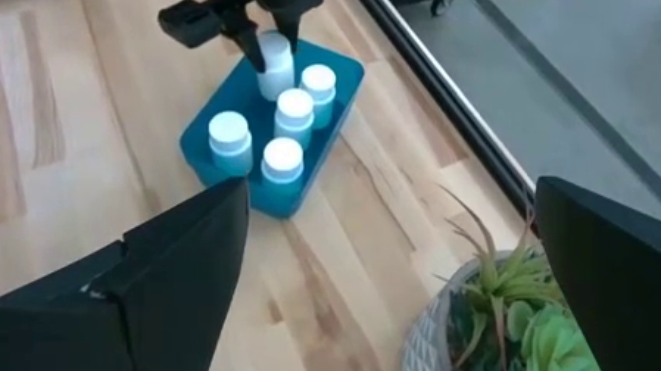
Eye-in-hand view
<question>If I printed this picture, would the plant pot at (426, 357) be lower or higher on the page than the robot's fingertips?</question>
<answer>lower</answer>
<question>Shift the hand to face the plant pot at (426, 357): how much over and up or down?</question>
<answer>right by 3.6 cm, then down by 21.8 cm</answer>
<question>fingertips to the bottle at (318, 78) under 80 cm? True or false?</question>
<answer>true</answer>
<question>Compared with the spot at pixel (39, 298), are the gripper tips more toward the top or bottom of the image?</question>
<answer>top</answer>
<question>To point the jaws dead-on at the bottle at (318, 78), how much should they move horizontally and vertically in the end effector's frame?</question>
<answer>left by 5.4 cm, then down by 8.0 cm</answer>
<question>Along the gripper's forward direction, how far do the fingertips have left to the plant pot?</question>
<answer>16.0 cm</answer>
